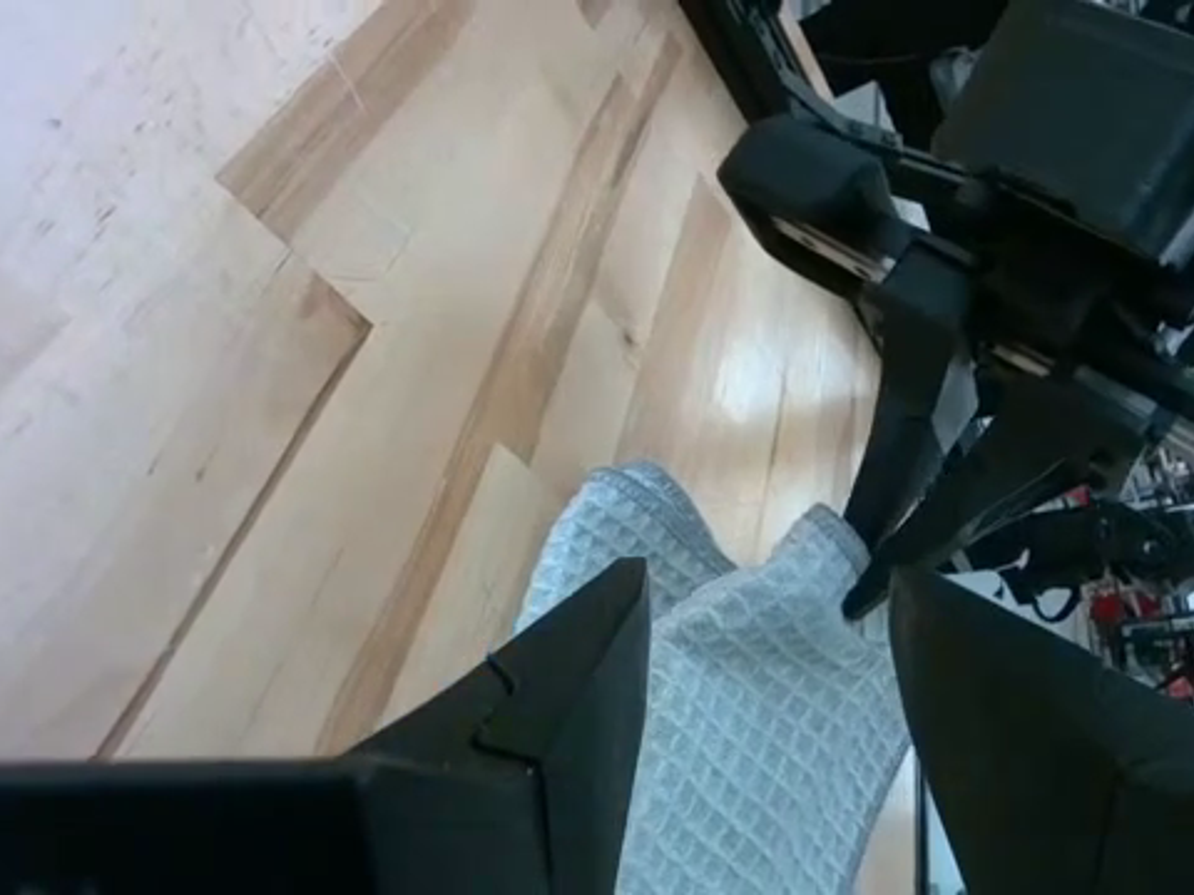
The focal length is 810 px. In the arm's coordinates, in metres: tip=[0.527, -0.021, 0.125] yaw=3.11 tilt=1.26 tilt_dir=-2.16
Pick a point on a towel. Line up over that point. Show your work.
Towel: at (717, 672)
Where the gripper would land: (304, 709)
Gap right in the picture ≈ 0.077 m
Gap up in the picture ≈ 0.021 m
Picture right, in the arm's axes = (cos(yaw), sin(yaw)) = (cos(3.11), sin(3.11)) = (-1.000, 0.032)
Picture up, in the arm's axes = (-sin(yaw), cos(yaw)) = (-0.032, -1.000)
Move = gap right × picture right + gap up × picture up = 0.077 × (-1.000, 0.032) + 0.021 × (-0.032, -1.000) = (-0.078, -0.019) m
Target = tip + move = (0.527, -0.021) + (-0.078, -0.019) = (0.449, -0.040) m
Distance to move = √((-0.078)² + (-0.019)²) = 0.080 m
Lined up before the move (within 0.02 m)? 0.080 ≥ 0.02, so no
